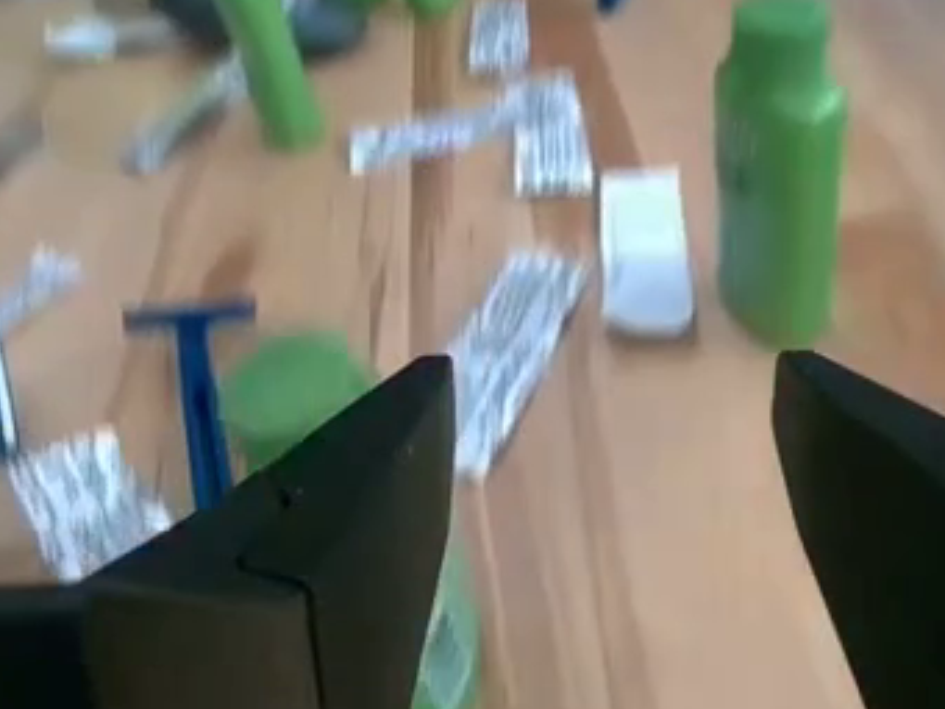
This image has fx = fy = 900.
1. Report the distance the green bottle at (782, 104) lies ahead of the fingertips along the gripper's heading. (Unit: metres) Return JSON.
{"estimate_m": 0.119}
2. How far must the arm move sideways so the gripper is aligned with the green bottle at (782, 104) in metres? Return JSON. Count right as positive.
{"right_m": 0.047}
